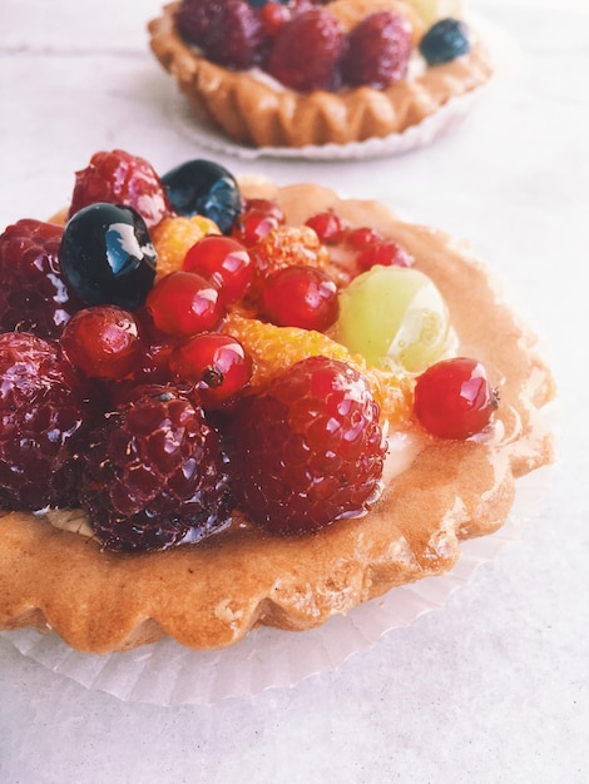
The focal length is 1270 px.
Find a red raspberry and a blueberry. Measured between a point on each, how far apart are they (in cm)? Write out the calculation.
Red raspberry: pixel (307, 447), depth ≈ 16.1 cm
Blueberry: pixel (108, 256), depth ≈ 17.3 cm
Gap across the image ≈ 3.7 cm
Depth gap = 17.3 - 16.1 = 1.2 cm
Total distance = sqrt(gap across the image^2 + depth gap^2) = sqrt(3.7^2 + 1.2^2) = 3.9 cm
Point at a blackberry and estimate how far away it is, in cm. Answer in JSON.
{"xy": [156, 474], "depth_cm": 15.8}
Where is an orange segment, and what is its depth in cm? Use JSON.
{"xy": [315, 343], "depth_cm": 17.4}
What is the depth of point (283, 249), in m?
0.192
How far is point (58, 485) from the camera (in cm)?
17.0
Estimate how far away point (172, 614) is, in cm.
16.0
